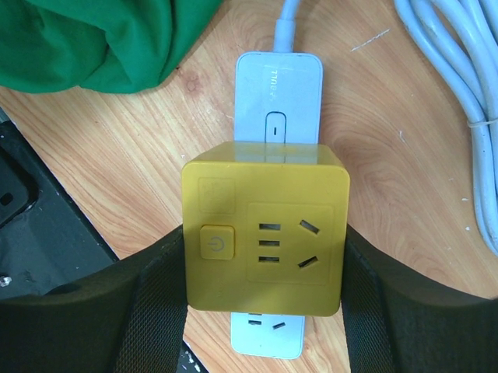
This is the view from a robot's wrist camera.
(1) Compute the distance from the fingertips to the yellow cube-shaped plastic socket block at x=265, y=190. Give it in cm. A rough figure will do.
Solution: 4 centimetres.
